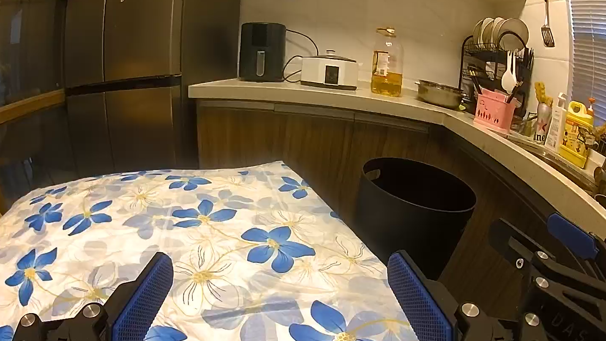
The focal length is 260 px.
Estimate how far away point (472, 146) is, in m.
0.63
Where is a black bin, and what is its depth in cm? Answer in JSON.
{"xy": [413, 207], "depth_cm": 33.5}
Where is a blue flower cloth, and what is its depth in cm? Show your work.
Location: (275, 240)
Endpoints: (249, 251), (311, 248)
Apparent span = √((311 − 249)² + (251 − 248)²) = 62 px
Real span ≈ 8.7 cm
Distance = focal length × real span ÷ apparent span = 260 × 8.7 ÷ 62 = 36.5 cm
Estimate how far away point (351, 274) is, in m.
0.31
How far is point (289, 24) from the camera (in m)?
1.27
